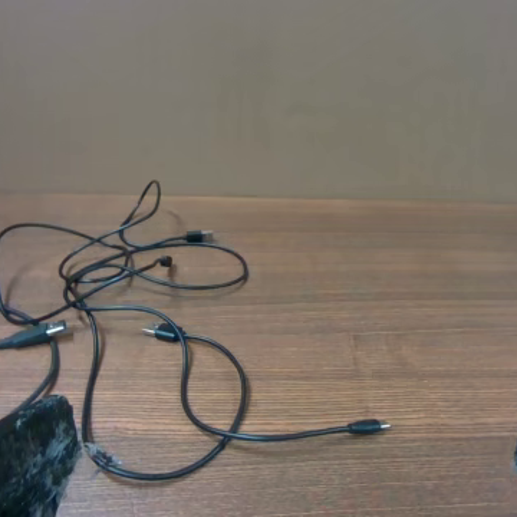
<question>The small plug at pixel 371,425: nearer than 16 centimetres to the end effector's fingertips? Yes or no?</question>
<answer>No.</answer>
